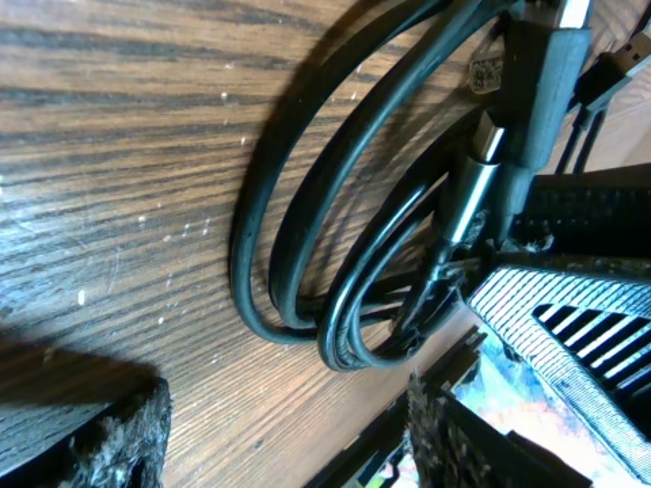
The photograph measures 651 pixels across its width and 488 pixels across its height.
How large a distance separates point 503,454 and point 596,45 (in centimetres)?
17.9

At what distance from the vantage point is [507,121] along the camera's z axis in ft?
0.304

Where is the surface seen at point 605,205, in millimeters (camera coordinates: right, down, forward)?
(78, -11, 128)

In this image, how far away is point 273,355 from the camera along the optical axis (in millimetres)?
130

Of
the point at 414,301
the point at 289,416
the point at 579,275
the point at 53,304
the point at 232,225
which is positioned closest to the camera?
the point at 53,304

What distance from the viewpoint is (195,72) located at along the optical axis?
5.4 cm

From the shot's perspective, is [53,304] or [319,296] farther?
[319,296]

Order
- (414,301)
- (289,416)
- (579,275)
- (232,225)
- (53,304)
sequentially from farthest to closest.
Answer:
(289,416) > (414,301) > (579,275) > (232,225) > (53,304)

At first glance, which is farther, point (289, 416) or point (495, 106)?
point (289, 416)

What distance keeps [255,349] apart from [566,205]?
0.096m

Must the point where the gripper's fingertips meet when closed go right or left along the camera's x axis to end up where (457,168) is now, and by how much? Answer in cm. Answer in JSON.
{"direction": "right", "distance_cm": 3.8}

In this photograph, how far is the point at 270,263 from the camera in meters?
0.091

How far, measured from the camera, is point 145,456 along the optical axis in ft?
0.272

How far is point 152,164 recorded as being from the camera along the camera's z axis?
0.058 m

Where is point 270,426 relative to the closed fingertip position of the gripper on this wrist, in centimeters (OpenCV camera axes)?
(-1.3, 3.8, 7.7)

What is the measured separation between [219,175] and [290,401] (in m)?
0.126

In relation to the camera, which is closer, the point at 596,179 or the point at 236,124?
the point at 236,124

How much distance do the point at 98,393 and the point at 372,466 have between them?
0.374 m

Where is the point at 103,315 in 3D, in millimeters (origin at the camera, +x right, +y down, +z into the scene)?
(-35, 11, 67)

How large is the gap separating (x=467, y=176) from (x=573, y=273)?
31mm

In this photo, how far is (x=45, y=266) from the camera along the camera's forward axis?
5.4cm

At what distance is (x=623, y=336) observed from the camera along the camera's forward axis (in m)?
0.107

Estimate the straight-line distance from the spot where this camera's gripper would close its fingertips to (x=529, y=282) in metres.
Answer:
0.060

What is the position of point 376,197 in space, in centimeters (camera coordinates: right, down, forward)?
(1.3, -1.2, 11.7)

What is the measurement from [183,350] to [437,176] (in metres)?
0.069

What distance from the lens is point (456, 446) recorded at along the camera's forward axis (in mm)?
72

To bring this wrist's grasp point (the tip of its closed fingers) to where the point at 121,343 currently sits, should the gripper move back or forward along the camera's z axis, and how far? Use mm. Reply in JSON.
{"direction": "back", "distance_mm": 20}
